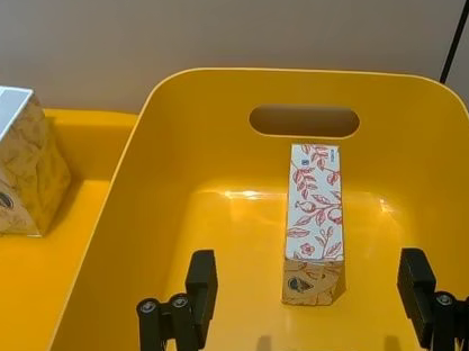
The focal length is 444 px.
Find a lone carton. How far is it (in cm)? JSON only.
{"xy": [315, 219], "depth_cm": 28.3}
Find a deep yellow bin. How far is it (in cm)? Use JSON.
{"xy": [414, 153], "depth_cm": 33.1}
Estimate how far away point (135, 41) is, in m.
0.300
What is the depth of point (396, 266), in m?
0.336
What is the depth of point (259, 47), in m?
0.299
